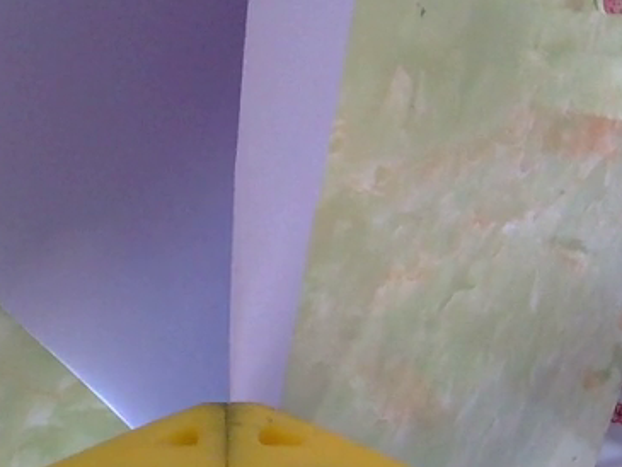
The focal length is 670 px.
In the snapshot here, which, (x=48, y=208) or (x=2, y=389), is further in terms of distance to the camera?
(x=2, y=389)

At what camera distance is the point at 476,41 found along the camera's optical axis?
0.229 metres

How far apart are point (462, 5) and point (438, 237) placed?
8.2 cm

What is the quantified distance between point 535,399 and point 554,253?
10.4cm

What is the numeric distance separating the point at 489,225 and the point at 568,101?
78 millimetres

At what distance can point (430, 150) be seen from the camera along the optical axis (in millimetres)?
227

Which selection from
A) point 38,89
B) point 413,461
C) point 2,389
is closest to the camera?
point 38,89

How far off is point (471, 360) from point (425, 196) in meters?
0.114

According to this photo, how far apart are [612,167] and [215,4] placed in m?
0.374

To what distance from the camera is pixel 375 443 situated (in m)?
0.263

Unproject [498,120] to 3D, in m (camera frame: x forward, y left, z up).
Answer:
(0.263, -0.070, 0.043)

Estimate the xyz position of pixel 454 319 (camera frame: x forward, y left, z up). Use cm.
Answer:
(28.7, -5.8, -3.5)

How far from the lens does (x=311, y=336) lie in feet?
0.667

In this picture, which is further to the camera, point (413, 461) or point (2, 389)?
point (413, 461)

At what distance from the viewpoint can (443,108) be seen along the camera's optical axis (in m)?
0.226

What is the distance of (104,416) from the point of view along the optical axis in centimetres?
14.5

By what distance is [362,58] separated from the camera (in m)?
0.181

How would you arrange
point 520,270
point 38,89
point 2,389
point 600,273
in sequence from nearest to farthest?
1. point 38,89
2. point 2,389
3. point 520,270
4. point 600,273

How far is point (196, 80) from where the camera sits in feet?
0.280

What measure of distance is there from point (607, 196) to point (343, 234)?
0.273 m

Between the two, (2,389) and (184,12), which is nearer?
(184,12)

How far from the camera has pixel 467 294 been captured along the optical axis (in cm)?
29.0

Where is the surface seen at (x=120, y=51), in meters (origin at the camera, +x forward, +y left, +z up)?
(0.088, 0.026, 0.025)
